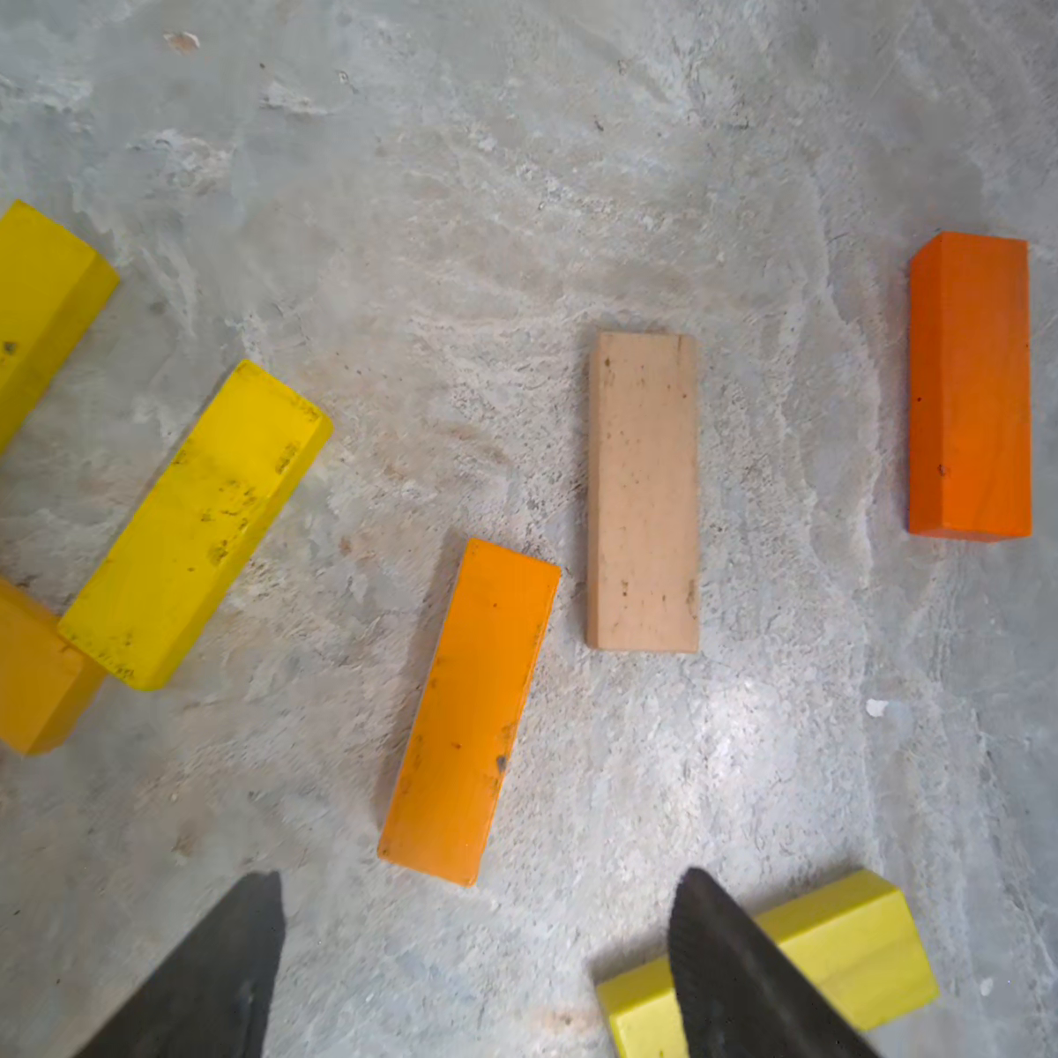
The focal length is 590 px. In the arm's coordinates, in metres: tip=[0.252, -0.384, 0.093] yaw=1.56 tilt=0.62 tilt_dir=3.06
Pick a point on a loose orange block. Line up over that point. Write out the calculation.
Loose orange block: at (471, 715)
Where the gripper would land: (465, 789)
Error right in the image ≈ 0.002 m
Error up in the image ≈ 0.018 m
Image right, in the arm's axes = (cos(yaw), sin(yaw)) = (cos(1.56), sin(1.56)) = (0.011, 1.000)
Image up, in the arm's axes = (-sin(yaw), cos(yaw)) = (-1.000, 0.011)
Move = error right × image right + error up × image up = 0.002 × (0.011, 1.000) + 0.018 × (-1.000, 0.011) = (-0.018, 0.002) m
Goal = tip + move = (0.252, -0.384) + (-0.018, 0.002) = (0.234, -0.382) m
Distance to move = √((-0.018)² + 0.002²) = 0.018 m
Lined up before the move (within 0.02 m)? 0.018 < 0.02, so yes
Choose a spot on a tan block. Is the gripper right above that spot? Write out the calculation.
Tan block: at (644, 495)
Where the gripper would land: (465, 789)
Error right in the image ≈ 0.052 m
Error up in the image ≈ 0.076 m
Image right, in the arm's axes = (cos(yaw), sin(yaw)) = (cos(1.56), sin(1.56)) = (0.011, 1.000)
Image up, in the arm's axes = (-sin(yaw), cos(yaw)) = (-1.000, 0.011)
Move = error right × image right + error up × image up = 0.052 × (0.011, 1.000) + 0.076 × (-1.000, 0.011) = (-0.075, 0.053) m
Goal = tip + move = (0.252, -0.384) + (-0.075, 0.053) = (0.177, -0.331) m
Distance to move = √((-0.075)² + 0.053²) = 0.092 m
Lined up (within 0.02 m)? 0.092 ≥ 0.02, so no
